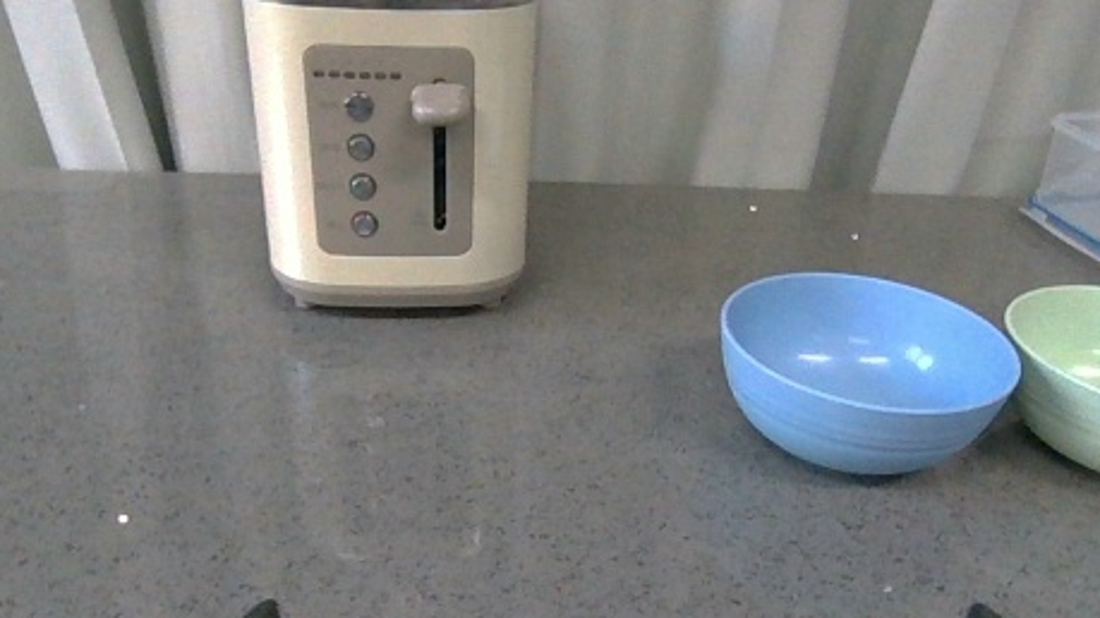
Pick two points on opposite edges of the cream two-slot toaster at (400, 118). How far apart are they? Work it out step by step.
True span ~ 14.1 cm
Endpoints: (257, 118), (530, 118)
Apparent span = 530 - 257 = 273 px
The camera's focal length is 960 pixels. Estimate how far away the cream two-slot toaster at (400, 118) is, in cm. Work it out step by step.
Depth = focal length * true span / apparent span = 960 * 14.1 / 273 = 49.6 cm
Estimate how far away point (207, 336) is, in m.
0.53
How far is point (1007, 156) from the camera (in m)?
0.79
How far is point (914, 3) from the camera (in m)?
0.72
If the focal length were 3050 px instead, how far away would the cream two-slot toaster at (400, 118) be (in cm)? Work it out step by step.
Depth = focal length * true span / apparent span = 3050 * 14.1 / 273 = 157.5 cm
